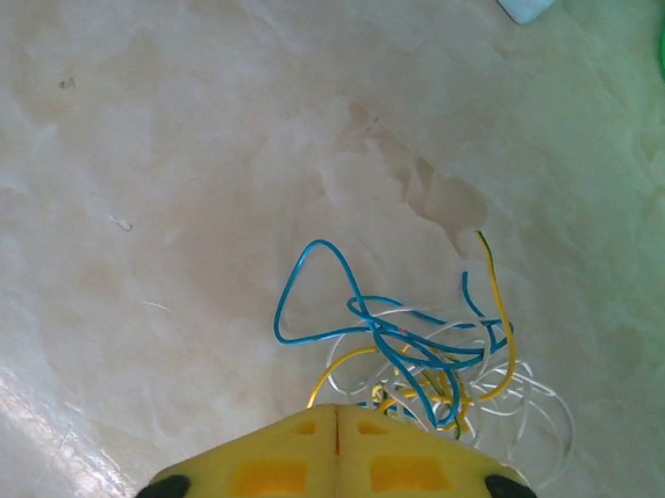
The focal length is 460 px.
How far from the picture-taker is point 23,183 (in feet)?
0.54

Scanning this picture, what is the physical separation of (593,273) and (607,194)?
38 millimetres

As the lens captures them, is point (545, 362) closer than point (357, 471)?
No

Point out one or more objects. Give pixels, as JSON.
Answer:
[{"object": "cables", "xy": [427, 355]}]

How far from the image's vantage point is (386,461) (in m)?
0.07

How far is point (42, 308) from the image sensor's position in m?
0.16

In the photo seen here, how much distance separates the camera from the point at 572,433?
0.634 ft

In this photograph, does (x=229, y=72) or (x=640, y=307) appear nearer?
(x=229, y=72)

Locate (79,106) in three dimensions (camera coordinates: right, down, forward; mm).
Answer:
(-94, -53, 170)

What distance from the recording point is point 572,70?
21.4 centimetres

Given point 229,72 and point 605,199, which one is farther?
point 605,199

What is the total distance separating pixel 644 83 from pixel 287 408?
22.6 centimetres

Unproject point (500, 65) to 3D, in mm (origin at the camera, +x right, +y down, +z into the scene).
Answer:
(76, -83, 206)

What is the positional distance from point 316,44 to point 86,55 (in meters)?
0.09

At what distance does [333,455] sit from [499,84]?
18.8cm

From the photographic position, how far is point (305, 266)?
18.0cm

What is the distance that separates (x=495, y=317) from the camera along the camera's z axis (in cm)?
19.2

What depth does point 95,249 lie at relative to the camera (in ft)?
0.54
